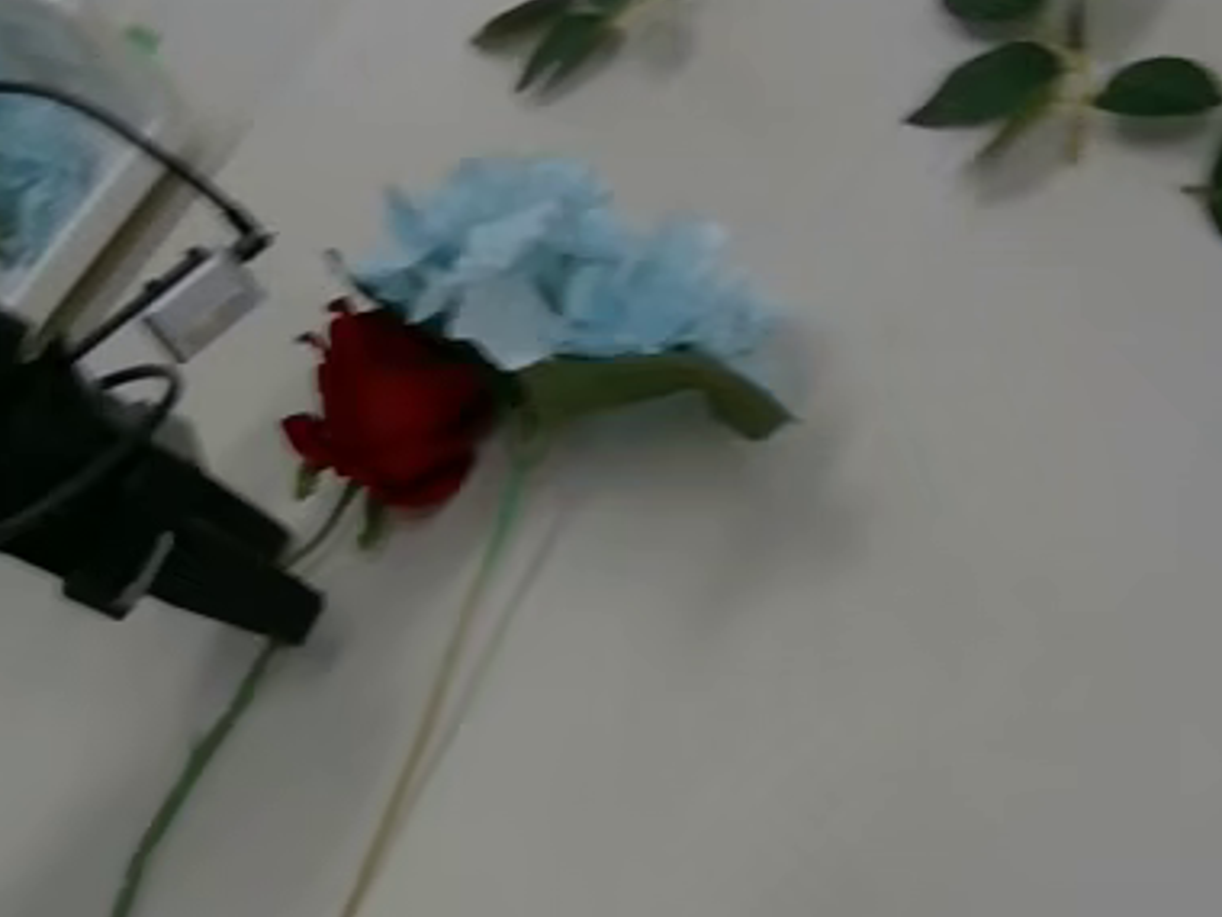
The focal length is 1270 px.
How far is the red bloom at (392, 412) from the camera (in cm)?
49.6
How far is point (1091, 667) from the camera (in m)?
0.35
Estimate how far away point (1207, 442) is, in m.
0.37
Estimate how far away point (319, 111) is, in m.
0.73
